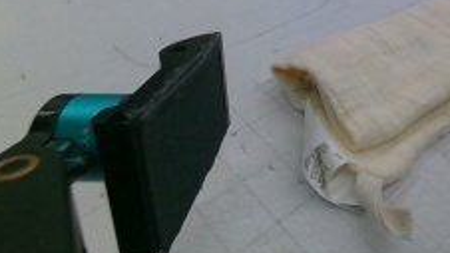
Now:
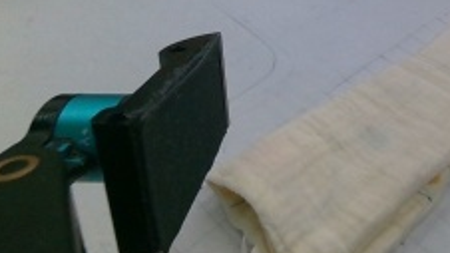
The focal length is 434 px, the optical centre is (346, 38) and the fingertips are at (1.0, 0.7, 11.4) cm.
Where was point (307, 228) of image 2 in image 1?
[364, 102]
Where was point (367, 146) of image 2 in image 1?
[417, 51]
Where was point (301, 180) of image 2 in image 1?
[357, 69]
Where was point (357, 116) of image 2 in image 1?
[407, 30]
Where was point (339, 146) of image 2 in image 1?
[391, 50]
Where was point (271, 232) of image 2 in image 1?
[331, 97]
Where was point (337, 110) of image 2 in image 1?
[389, 25]
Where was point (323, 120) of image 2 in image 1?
[376, 31]
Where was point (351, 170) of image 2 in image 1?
[402, 67]
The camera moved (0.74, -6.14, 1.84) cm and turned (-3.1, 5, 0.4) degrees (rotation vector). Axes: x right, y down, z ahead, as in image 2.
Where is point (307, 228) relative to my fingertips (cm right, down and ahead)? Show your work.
Same point in image 1: (364, 102)
Lens distortion: small
Without the rotation = (364, 102) rotated by (3.1, -5, -0.4) degrees = (326, 78)
Disparity in y = 78 − 228 = -150 px
Pixels from centre = 78 − 38 = 40 px
Depth = (focal length × move down − pixels from centre × move ahead) ÷ disparity = (434 × (-6.14) − 40 × 1.84) ÷ (-150) = (-2664.76 − 73.6) ÷ (-150) = -2738.36 ÷ (-150) = 18.3 cm
Right of the camera = (x − centre x) × depth ÷ focal length = (307 − 346) × 18.3 ÷ 434 = -1.6 cm
Down from the camera = (y − centre y) × depth ÷ focal length = (228 − 38) × 18.3 ÷ 434 = 8.0 cm
Offset = (right, down, depth) − fingertips = (-1.6, 8.0, 18.3) − (1.0, 0.7, 11.4) = (-2.6, 7.3, 6.9) cm
Between the fingers? no
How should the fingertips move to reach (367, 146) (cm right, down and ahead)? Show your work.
Same point in image 1: (417, 51)
Lens distortion: small
Without the rotation = (417, 51) rotated by (3.1, -5, -0.4) degrees = (379, 27)
Disparity in y = 27 − 146 = -119 px
Pixels from centre = 27 − 38 = -11 px
Depth = (focal length × move down − pixels from centre × move ahead) ÷ disparity = (434 × (-6.14) − (-11) × 1.84) ÷ (-119) = (-2664.76 − (-20.24)) ÷ (-119) = -2644.52 ÷ (-119) = 22.2 cm
Right of the camera = (x − centre x) × depth ÷ focal length = (367 − 346) × 22.2 ÷ 434 = 1.1 cm
Down from the camera = (y − centre y) × depth ÷ focal length = (146 − 38) × 22.2 ÷ 434 = 5.5 cm
Offset = (right, down, depth) − fingertips = (1.1, 5.5, 22.2) − (1.0, 0.7, 11.4) = (0.1, 4.8, 10.8) cm
Between the fingers? no
